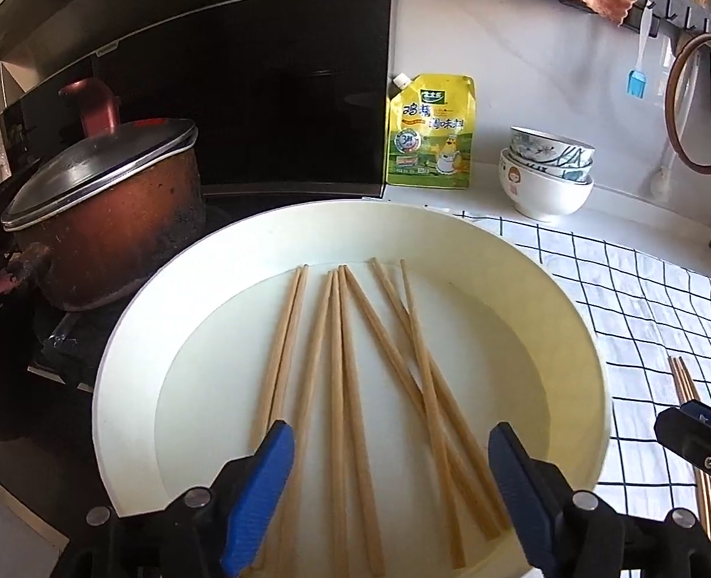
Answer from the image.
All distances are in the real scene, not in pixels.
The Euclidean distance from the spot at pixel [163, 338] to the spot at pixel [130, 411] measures 66mm.
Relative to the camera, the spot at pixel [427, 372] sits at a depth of 220mm.
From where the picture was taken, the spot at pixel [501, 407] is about 205mm away.
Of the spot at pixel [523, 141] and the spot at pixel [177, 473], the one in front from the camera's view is the spot at pixel [177, 473].
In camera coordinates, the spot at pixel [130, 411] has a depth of 177mm.
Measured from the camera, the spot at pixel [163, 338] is 232mm away.
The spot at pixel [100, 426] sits 138mm from the camera.
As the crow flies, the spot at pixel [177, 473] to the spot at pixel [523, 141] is 477mm.
